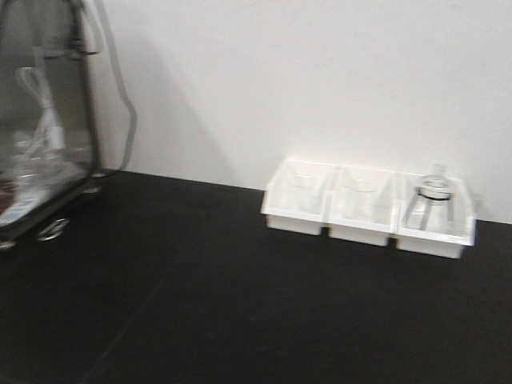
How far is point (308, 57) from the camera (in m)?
1.039
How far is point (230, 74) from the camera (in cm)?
112.0
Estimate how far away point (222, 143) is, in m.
1.217
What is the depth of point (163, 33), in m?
1.141
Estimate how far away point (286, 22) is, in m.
1.024
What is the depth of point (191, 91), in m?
1.182
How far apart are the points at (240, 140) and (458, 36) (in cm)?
62.0
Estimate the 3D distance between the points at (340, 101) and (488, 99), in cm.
34.8
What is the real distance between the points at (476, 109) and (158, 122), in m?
0.898
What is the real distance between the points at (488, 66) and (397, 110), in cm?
21.9
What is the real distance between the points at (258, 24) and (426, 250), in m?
0.710
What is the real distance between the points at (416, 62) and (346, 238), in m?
0.463
